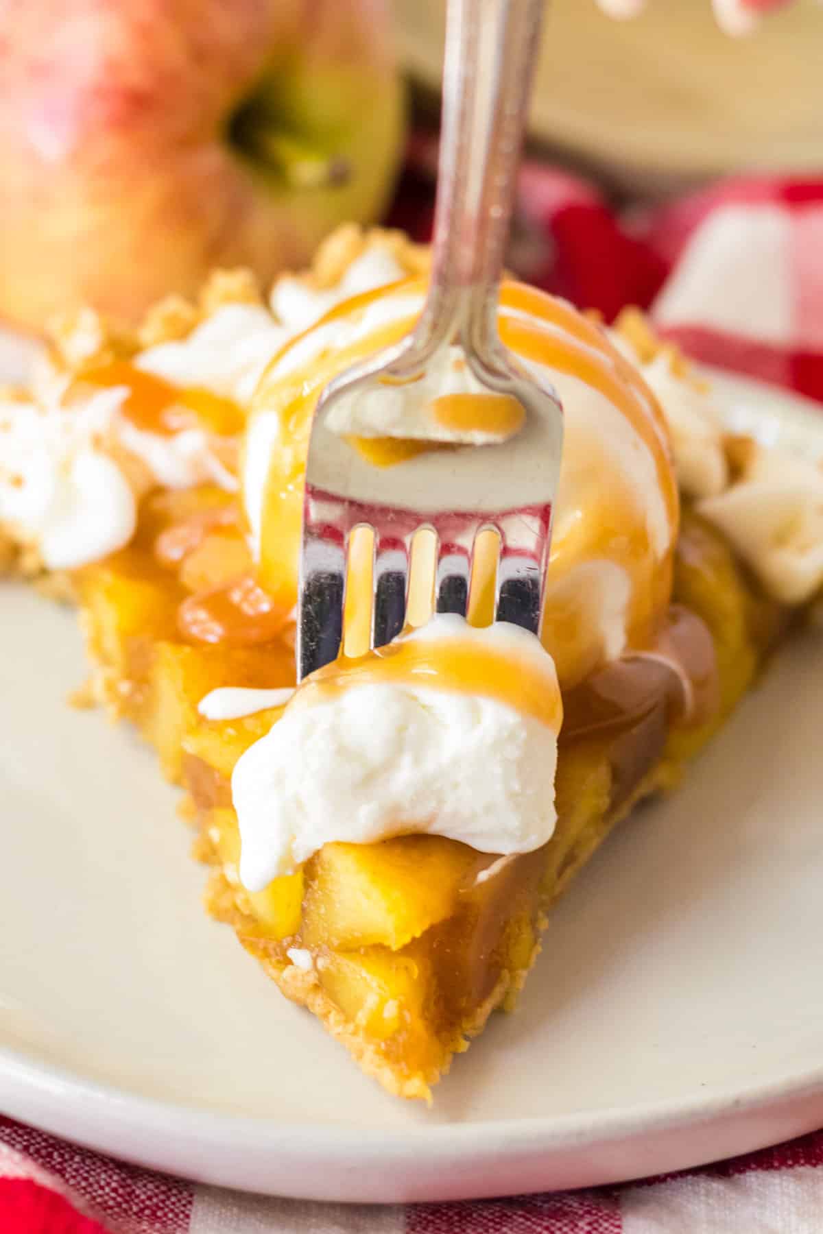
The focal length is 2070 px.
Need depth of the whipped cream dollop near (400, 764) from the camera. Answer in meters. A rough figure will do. 0.19
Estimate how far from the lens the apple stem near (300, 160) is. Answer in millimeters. 332
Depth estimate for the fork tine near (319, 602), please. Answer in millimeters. 197
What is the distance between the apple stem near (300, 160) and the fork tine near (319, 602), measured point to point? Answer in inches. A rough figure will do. 6
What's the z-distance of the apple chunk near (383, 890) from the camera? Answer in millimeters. 188
